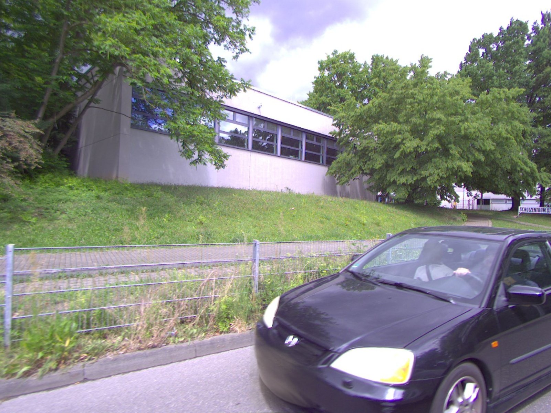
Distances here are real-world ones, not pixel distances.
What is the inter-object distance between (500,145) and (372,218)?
1412 centimetres

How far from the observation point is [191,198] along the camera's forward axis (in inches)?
566

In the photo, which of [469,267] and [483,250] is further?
[483,250]

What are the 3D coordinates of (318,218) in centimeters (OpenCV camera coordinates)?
(198, 53, 1558)

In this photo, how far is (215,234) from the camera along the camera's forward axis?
37.1ft

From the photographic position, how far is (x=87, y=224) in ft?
33.0

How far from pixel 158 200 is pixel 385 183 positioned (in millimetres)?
17044

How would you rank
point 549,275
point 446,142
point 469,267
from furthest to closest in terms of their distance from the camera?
point 446,142
point 469,267
point 549,275

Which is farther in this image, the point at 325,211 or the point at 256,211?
the point at 325,211

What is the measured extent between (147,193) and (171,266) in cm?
774

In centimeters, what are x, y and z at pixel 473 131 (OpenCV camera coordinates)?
(1286, -464, 2219)

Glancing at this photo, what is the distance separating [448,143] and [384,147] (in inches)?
203

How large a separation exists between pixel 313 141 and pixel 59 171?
20.9 m

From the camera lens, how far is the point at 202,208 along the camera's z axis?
13.4 m

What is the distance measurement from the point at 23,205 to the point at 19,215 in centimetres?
80

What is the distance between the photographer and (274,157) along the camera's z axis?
27.4 metres

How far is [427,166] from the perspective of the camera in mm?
21987

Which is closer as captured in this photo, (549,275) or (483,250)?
(549,275)

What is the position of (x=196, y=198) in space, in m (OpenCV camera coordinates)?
(-3.37, -0.34, 14.37)

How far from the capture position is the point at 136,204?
1232 centimetres

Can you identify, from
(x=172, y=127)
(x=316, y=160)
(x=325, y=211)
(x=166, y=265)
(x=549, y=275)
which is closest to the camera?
(x=549, y=275)

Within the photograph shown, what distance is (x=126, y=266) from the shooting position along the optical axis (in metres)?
6.95

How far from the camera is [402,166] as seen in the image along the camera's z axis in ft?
77.2
